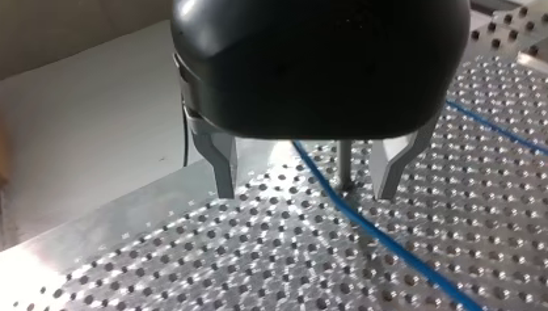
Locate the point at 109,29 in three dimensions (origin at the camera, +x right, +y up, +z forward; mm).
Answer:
(-893, 683, 2204)

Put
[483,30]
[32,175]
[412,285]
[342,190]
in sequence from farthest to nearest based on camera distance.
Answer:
[32,175]
[483,30]
[342,190]
[412,285]

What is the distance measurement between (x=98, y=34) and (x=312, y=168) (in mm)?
2170

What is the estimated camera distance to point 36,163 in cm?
157.2

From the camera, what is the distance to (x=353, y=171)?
357mm

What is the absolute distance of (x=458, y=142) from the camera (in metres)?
0.366

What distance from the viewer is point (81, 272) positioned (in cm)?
31.6

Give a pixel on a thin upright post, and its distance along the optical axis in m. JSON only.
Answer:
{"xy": [345, 162], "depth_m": 0.325}

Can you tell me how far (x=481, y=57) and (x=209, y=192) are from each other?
0.346 metres

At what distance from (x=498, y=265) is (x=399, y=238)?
6.8 centimetres

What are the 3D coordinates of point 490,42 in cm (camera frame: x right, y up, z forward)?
(25.9, 13.5, 48.0)

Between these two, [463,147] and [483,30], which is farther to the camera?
[483,30]

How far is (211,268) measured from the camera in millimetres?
302

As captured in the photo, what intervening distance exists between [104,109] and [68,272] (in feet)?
5.262

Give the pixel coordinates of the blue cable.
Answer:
[387, 240]

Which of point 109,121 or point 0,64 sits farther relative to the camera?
point 0,64

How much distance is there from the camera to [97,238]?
340mm

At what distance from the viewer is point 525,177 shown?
1.066 feet

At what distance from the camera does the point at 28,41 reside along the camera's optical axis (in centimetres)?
201.1
